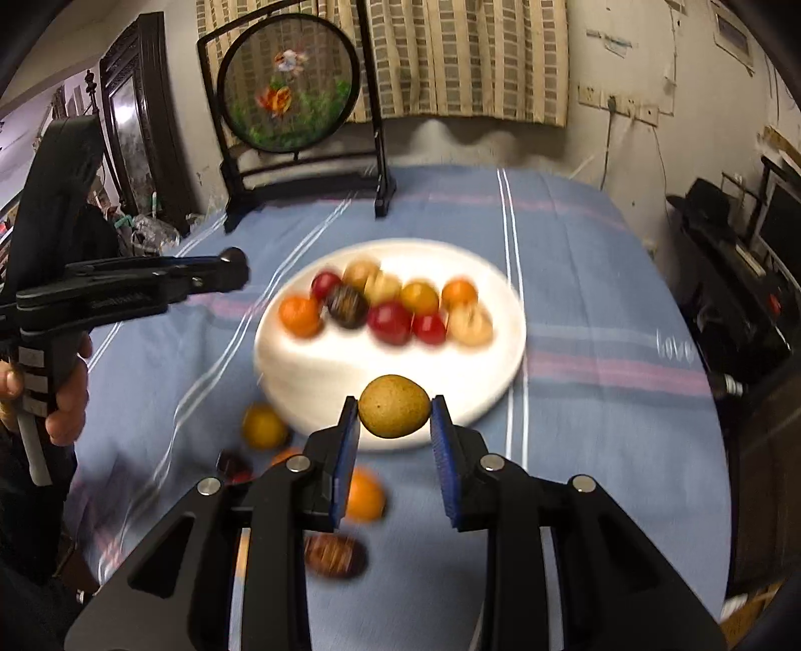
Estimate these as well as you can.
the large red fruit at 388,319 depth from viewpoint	27.0cm
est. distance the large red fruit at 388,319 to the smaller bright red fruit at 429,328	3.8cm
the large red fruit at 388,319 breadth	4.0cm
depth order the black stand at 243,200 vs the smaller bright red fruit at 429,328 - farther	The black stand
